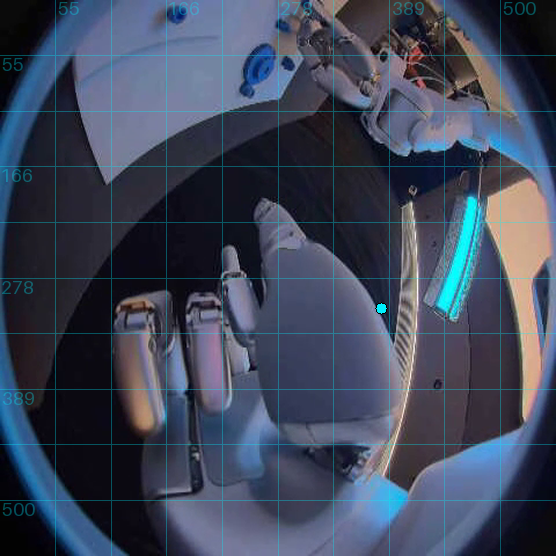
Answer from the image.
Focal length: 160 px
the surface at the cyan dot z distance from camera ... 1.178 metres.
